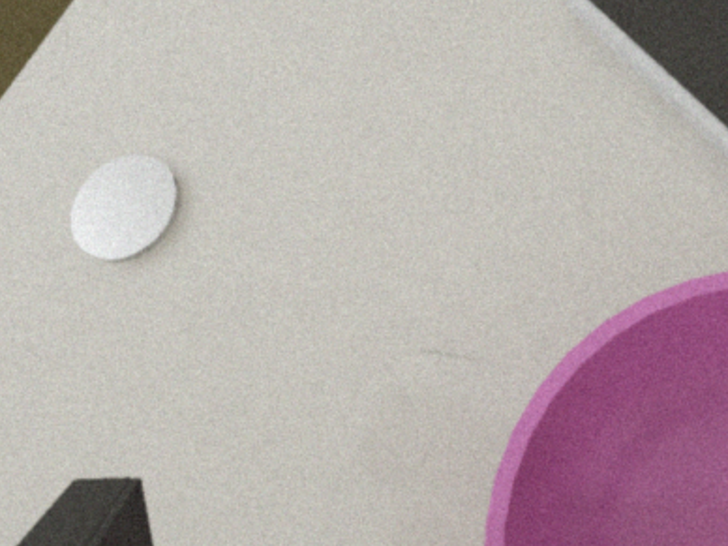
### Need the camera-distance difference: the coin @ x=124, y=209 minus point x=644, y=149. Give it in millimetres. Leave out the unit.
36

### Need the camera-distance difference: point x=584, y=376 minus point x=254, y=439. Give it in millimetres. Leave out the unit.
-42

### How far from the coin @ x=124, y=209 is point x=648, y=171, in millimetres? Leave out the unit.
115

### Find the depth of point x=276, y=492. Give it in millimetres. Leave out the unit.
192

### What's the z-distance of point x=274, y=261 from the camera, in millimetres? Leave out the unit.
212

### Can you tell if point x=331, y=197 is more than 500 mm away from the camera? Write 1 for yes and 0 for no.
0

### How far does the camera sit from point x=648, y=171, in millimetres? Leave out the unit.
190

